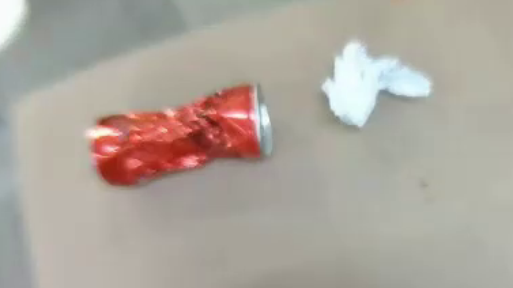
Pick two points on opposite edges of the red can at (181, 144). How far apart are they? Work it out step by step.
Actual size ≈ 4.2 cm
Edge pixels: (174, 109), (187, 169)
Apparent size = √((187 − 174)² + (169 − 109)²) = 61 px
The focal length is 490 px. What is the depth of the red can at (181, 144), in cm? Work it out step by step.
Distance = focal length × actual size / apparent size = 490 × 4.2 / 61 = 33.7 cm
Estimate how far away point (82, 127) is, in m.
0.377
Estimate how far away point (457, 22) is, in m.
0.368
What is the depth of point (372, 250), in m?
0.346
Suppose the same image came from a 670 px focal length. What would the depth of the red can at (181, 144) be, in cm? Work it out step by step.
Distance = focal length × actual size / apparent size = 670 × 4.2 / 61 = 46.1 cm
